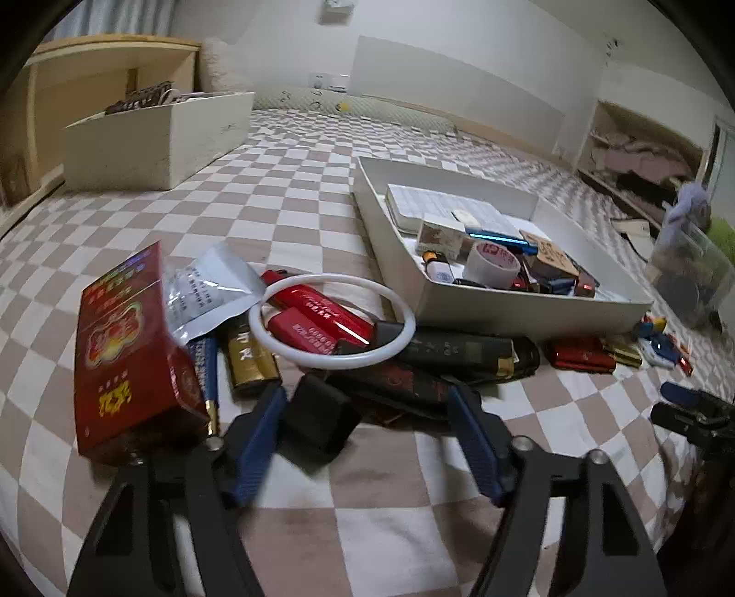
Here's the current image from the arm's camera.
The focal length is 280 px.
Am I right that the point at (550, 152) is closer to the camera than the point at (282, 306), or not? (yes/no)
No.
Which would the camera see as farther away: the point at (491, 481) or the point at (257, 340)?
point at (257, 340)
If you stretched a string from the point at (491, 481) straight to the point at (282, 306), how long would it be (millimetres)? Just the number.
133
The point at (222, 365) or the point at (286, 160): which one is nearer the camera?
point at (222, 365)
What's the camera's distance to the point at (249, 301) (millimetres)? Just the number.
134
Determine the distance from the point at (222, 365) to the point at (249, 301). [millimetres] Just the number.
35
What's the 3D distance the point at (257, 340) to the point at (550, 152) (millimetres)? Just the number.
1800
